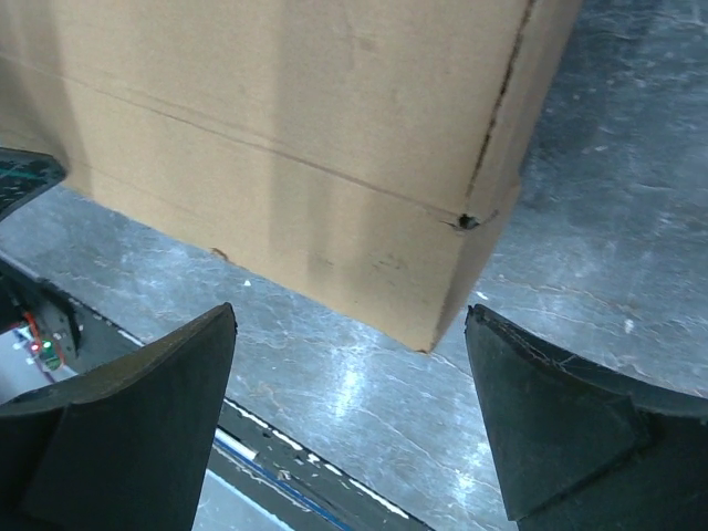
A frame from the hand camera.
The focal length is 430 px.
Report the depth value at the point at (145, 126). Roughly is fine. 0.17 m
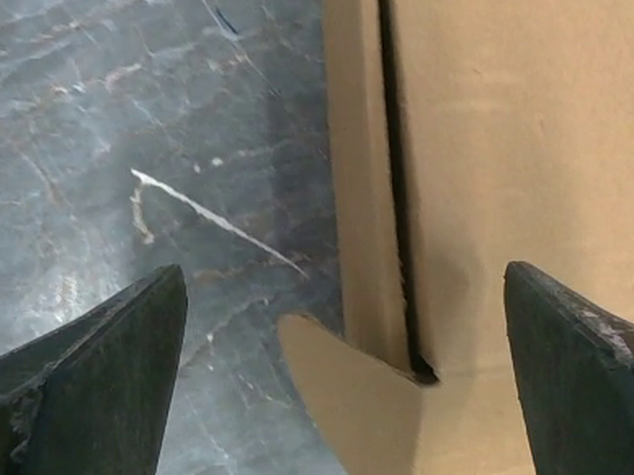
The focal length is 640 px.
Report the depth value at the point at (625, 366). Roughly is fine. 0.09 m
